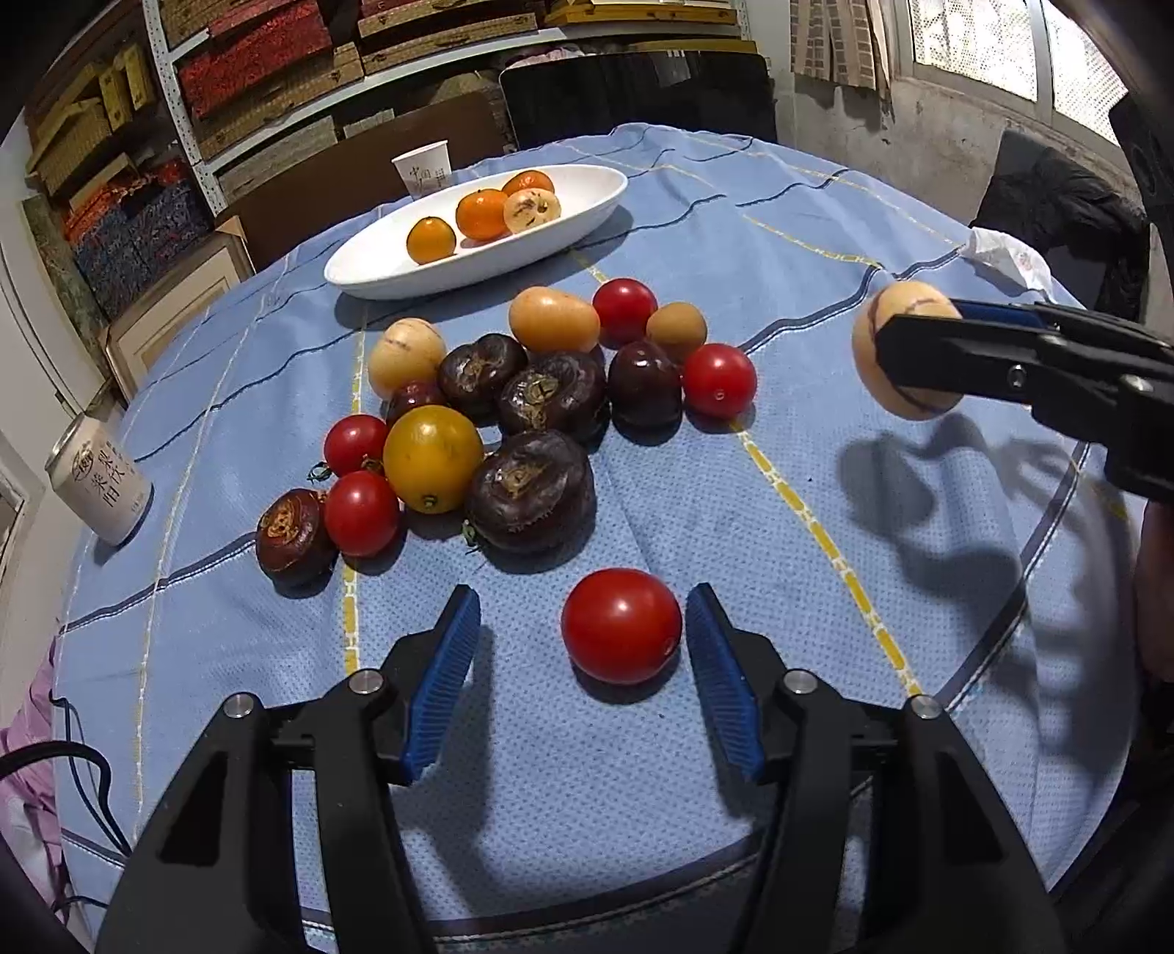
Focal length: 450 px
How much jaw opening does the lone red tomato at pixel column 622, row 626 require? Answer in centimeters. Roughly 3.0 cm
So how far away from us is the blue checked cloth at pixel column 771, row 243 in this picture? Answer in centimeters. Roughly 26.0 cm
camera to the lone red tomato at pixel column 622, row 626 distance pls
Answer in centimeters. Roughly 9.9 cm
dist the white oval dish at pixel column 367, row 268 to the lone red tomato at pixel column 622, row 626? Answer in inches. Roughly 14.2 in
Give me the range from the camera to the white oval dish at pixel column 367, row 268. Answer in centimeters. Roughly 32.1 cm
